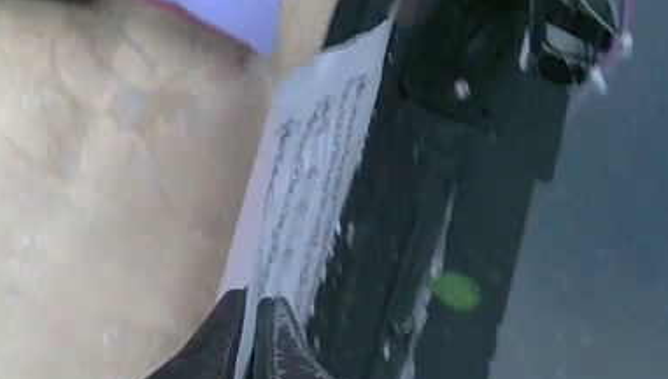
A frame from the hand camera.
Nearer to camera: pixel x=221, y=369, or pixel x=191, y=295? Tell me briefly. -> Looks like pixel x=221, y=369.
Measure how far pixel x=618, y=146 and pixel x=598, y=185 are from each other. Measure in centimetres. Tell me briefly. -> Somewhere around 3.3 centimeters.
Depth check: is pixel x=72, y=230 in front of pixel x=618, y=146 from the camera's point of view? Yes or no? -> Yes.
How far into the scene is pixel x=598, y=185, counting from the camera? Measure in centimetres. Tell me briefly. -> 48.5 centimeters from the camera.
